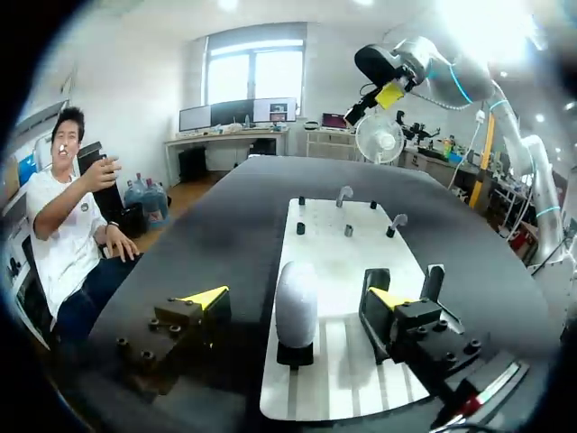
Q1. Answer this for the image: the surface at (x=319, y=84) closer to the camera than the white earbud case near (x=297, y=302)?
[A] Yes
[B] No
A1. [B]

Q2. distance camera the surface at (x=267, y=127)
[A] 84 inches
[B] 49 inches
[C] 142 inches
A2. [A]

Q3. Determine whether the surface at (x=288, y=170) or the surface at (x=166, y=263) is closer to the camera.
[A] the surface at (x=166, y=263)
[B] the surface at (x=288, y=170)
A3. [A]

Q4. Would you say the surface at (x=153, y=133) or the surface at (x=338, y=364) is farther from the camera?
[A] the surface at (x=338, y=364)
[B] the surface at (x=153, y=133)
A4. [B]

Q5. Compute the norm of the vector from the white earbud case near (x=297, y=302) to the surface at (x=153, y=133).
[A] 111 inches
[B] 35 inches
[C] 62 inches
[D] 20 inches
A5. [A]

